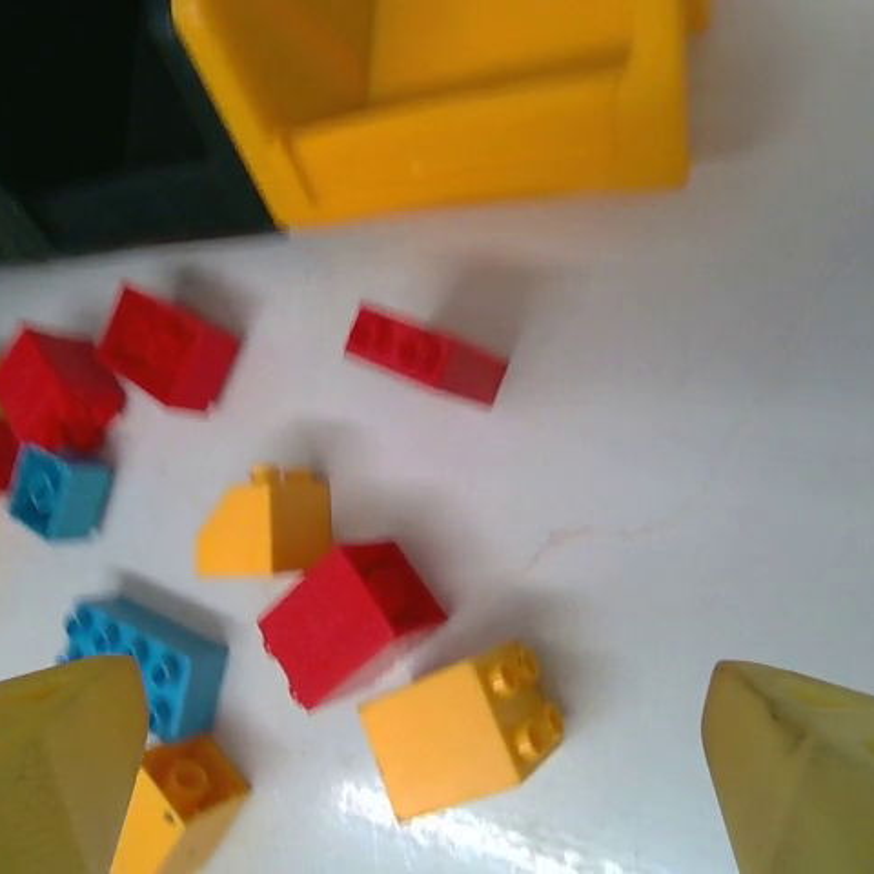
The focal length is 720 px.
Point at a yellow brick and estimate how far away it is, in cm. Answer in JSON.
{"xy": [459, 729], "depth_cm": 17.9}
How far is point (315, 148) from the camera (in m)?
0.199
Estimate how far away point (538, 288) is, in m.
0.212
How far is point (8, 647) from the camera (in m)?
0.319
